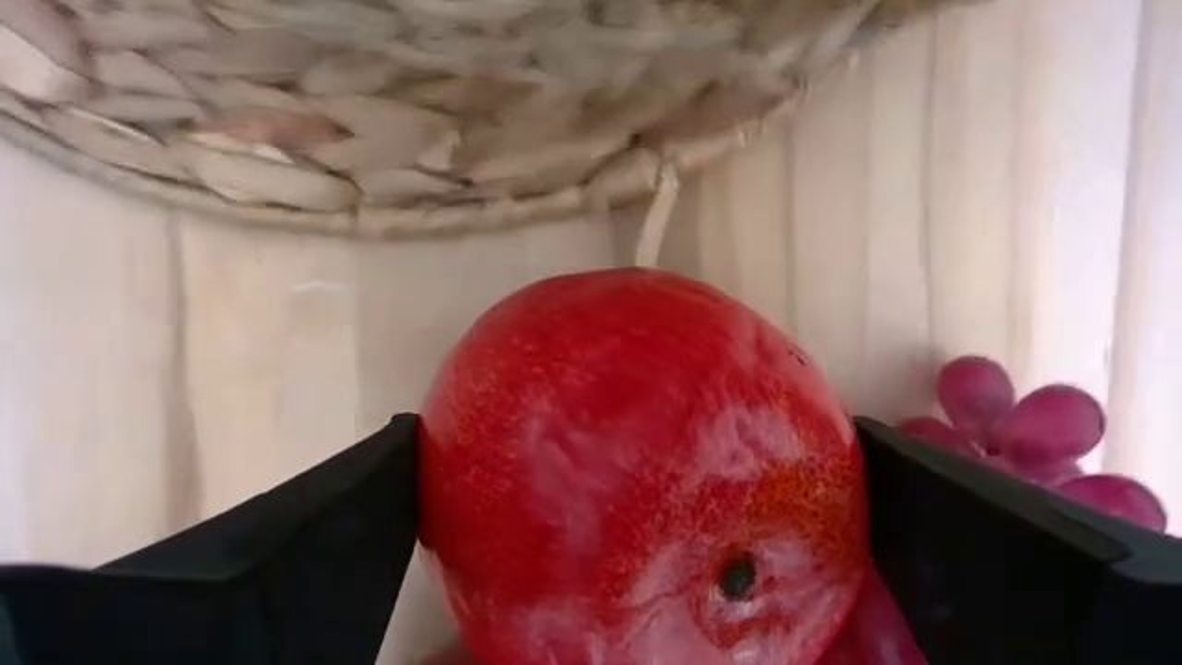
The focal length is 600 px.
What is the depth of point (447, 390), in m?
0.093
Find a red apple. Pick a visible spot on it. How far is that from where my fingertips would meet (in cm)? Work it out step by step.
Where the fingertips would meet: at (643, 437), depth ≈ 10.9 cm
Red apple: at (636, 470), depth ≈ 7.8 cm
Forward = object depth - fingertip depth = 7.8 - 10.9 = -3.1 cm
Right of the fingertips ≈ -0.4 cm
Down from the fingertips ≈ -0.1 cm
Straight-line distance = sqrt(forward^2 + right^2 + down^2) = sqrt((-3.1)^2 + (-0.4)^2 + (-0.1)^2) = 3.1 cm
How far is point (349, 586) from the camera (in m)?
0.076
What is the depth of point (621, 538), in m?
0.077
